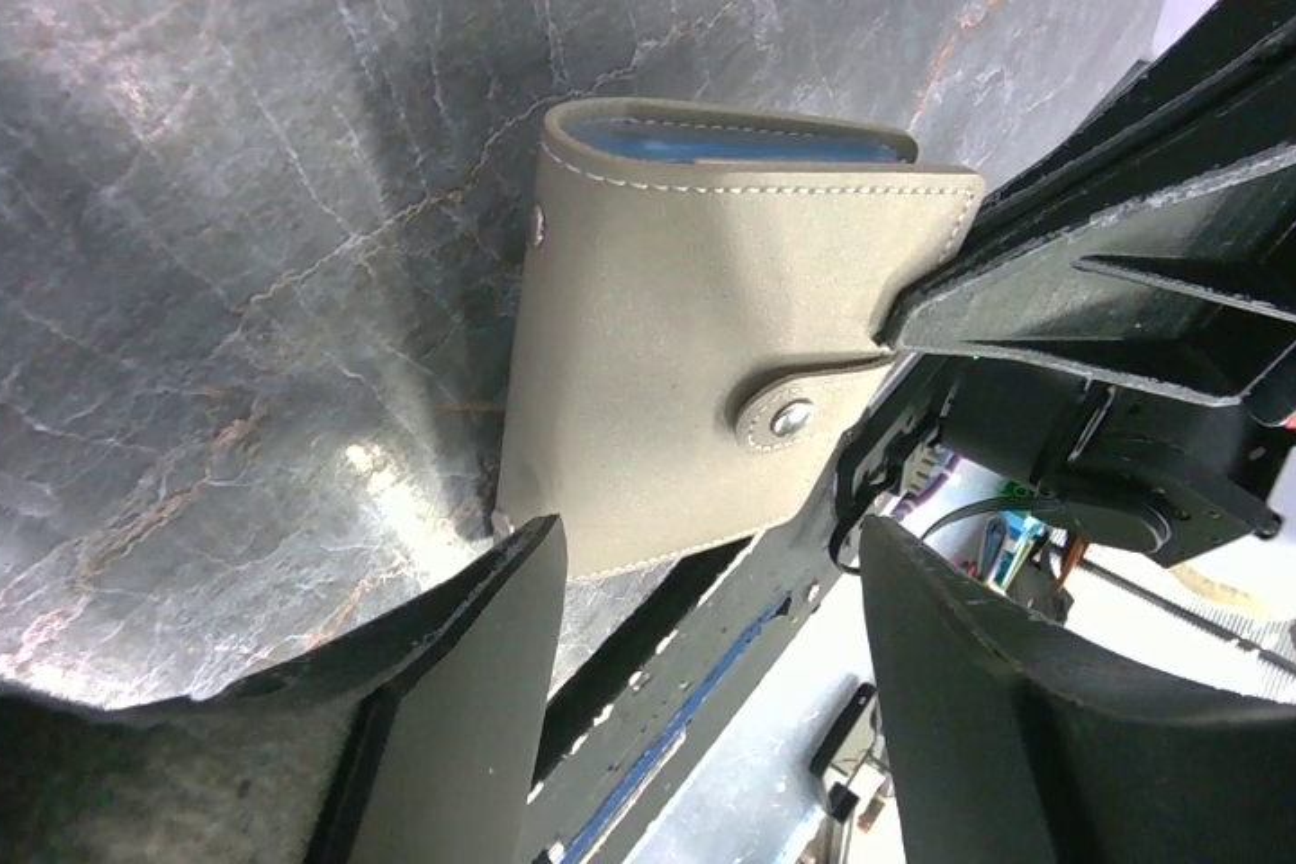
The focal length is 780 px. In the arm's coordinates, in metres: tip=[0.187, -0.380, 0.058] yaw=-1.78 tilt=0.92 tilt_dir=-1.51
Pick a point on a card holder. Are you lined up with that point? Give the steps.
Card holder: pixel (738, 225)
Where the gripper would land if lowered straight down: (640, 490)
Error right in the image: about 0.009 m
Error up in the image: about 0.057 m
Image right, in the arm's axes = (cos(yaw), sin(yaw)) = (cos(-1.78), sin(-1.78)) = (-0.208, -0.978)
Image up, in the arm's axes = (-sin(yaw), cos(yaw)) = (0.978, -0.208)
Move = error right * image right + error up * image up = 0.009 * (-0.208, -0.978) + 0.057 * (0.978, -0.208) = (0.054, -0.021) m
Goal = tip + move = (0.187, -0.380) + (0.054, -0.021) = (0.241, -0.401) m
Length of the move = sqrt(0.054^2 + (-0.021)^2) = 0.058 m
Lined up (within 0.02 m)? 0.058 >= 0.02, so no
